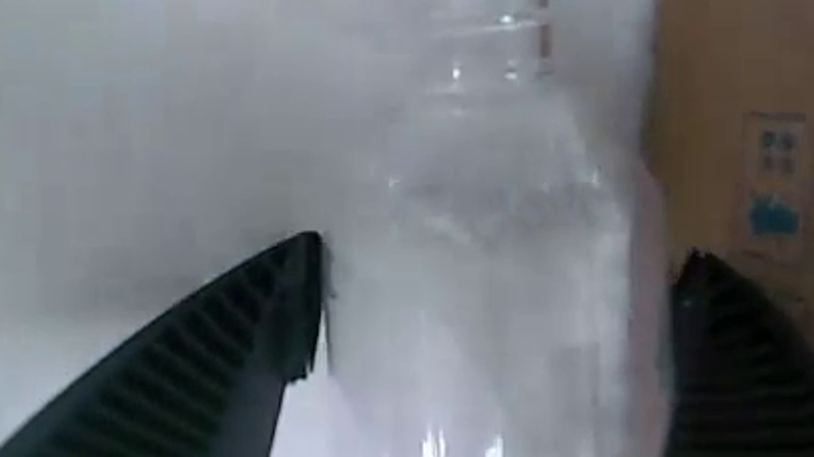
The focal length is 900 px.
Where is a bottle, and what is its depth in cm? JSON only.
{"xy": [480, 297], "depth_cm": 15.3}
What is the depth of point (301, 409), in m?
0.155
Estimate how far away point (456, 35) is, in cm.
15.0
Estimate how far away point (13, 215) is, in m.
0.134
